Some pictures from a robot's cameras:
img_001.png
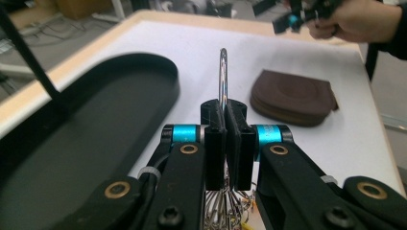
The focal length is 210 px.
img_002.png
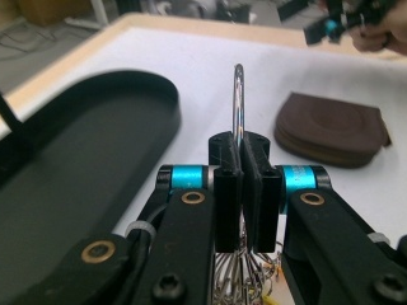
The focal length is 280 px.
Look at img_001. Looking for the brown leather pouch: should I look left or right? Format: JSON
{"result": "right"}
